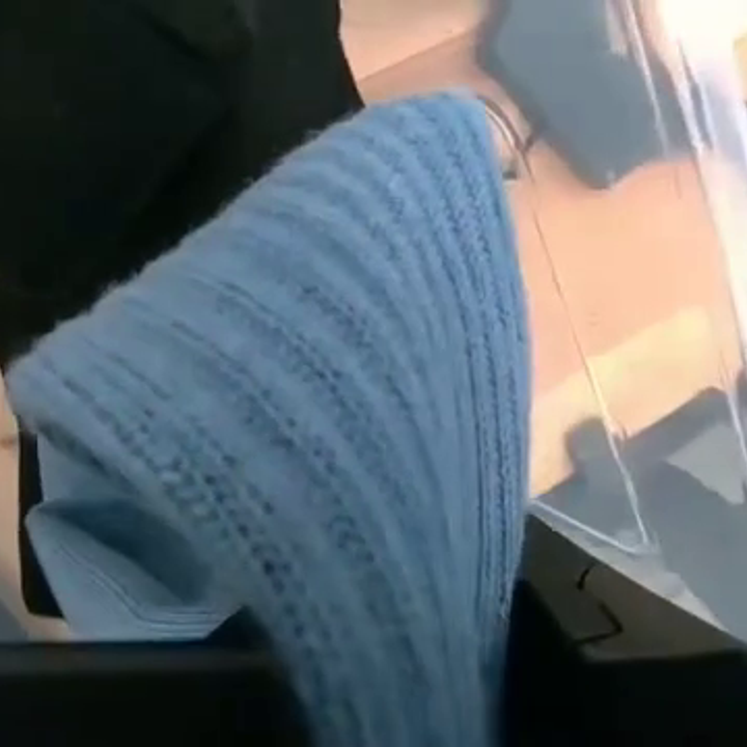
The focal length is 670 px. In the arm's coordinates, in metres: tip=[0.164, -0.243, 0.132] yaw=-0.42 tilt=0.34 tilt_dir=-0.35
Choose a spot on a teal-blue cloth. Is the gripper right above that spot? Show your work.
Teal-blue cloth: pixel (335, 395)
Spot straight below the gripper: (250, 308)
Offset right in the image ≈ -0.024 m (as if seen from straight overhead; perspective puts the point's pixel right of the landing spot)
Offset up in the image ≈ 0.032 m (as if seen from straight overhead; perspective puts the point's pixel below the landing spot)
Image right, in the arm's axes = (cos(yaw), sin(yaw)) = (cos(-0.42), sin(-0.42)) = (0.913, -0.408)
Image up, in the arm's axes = (-sin(yaw), cos(yaw)) = (0.408, 0.913)
Move = offset right × image right + offset up × image up = -0.024 × (0.913, -0.408) + 0.032 × (0.408, 0.913) = (-0.009, 0.039) m
New position = tip + move = (0.164, -0.243) + (-0.009, 0.039) = (0.155, -0.204) m
Length of the move = √((-0.009)² + 0.039²) = 0.040 m
Lined up (within 0.02 m)? 0.040 ≥ 0.02, so no
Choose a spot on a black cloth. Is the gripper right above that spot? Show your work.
Black cloth: pixel (104, 144)
Spot straight below the gripper: (250, 308)
Offset right in the image ≈ -0.042 m
Offset up in the image ≈ 0.056 m
Image right, in the arm's axes = (cos(yaw), sin(yaw)) = (cos(-0.42), sin(-0.42)) = (0.913, -0.408)
Image up, in the arm's axes = (-sin(yaw), cos(yaw)) = (0.408, 0.913)
Move = offset right × image right + offset up × image up = -0.042 × (0.913, -0.408) + 0.056 × (0.408, 0.913) = (-0.015, 0.068) m
New position = tip + move = (0.164, -0.243) + (-0.015, 0.068) = (0.149, -0.175) m
Length of the move = √((-0.015)² + 0.068²) = 0.070 m
Lined up (within 0.02 m)? 0.070 ≥ 0.02, so no
